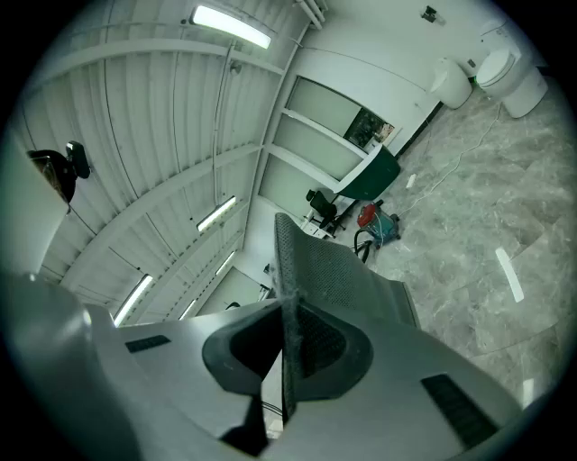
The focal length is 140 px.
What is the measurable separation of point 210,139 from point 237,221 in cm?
341.4

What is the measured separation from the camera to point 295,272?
0.105m

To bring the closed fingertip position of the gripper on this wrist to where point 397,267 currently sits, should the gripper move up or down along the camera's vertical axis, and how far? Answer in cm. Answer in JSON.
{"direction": "down", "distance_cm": 27.3}

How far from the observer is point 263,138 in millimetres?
2811

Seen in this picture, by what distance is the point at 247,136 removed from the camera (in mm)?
2569

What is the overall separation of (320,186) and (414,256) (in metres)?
2.858

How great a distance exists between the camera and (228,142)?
221.7cm

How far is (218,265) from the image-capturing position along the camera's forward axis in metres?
4.917

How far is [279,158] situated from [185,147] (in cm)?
232.4

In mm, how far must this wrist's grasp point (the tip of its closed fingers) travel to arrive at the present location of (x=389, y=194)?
2439

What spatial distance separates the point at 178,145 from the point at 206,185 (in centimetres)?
107.3

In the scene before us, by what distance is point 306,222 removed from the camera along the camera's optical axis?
345.3cm

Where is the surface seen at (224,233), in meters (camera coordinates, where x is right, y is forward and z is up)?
(-2.330, 4.508, -0.041)

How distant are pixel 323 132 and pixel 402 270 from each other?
2835 mm

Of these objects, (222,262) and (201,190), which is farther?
(222,262)

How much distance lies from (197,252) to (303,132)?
417.7 cm

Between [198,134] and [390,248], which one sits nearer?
[390,248]

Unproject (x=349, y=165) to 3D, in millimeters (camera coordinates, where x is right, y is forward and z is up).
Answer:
(1318, 2760, 1528)

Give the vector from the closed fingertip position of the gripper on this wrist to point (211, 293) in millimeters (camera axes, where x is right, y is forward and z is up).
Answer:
(-3451, 5019, -2582)

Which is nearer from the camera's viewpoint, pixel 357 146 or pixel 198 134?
pixel 198 134

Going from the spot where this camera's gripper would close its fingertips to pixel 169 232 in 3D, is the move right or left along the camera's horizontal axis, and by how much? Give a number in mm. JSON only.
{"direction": "left", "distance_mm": 2289}

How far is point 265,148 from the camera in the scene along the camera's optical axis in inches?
123.53

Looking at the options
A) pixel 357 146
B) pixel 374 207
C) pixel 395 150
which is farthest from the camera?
pixel 357 146

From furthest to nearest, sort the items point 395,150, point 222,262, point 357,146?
point 222,262 > point 357,146 > point 395,150

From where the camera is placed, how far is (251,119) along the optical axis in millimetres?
2268

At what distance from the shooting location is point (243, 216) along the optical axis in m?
4.948

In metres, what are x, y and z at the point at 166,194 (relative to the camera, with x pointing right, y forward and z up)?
(-1.722, 1.450, 0.532)
